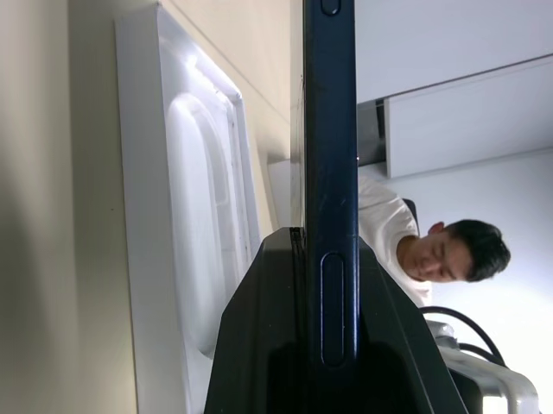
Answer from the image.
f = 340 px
Question: Depth of the spot at pixel (238,120) minus depth of the spot at pixel (326,78)?
Answer: Approximately 0.207 m.

Question: Which is nearer to us in this shot, the phone seen at (330,129) or the spot at pixel (269,135)?
Answer: That's the phone seen at (330,129).

Question: Given the spot at pixel (67,222) and the spot at pixel (351,230), return the one farther from the camera.
Answer: The spot at pixel (67,222) lies farther out.

Question: Check which of the spot at pixel (322,177) and the spot at pixel (273,169) is farther from the camera.
Answer: The spot at pixel (273,169) is farther.

Question: Estimate the distance that separates the spot at pixel (67,222) and the phone seen at (330,129).
Answer: I get 0.100 m.

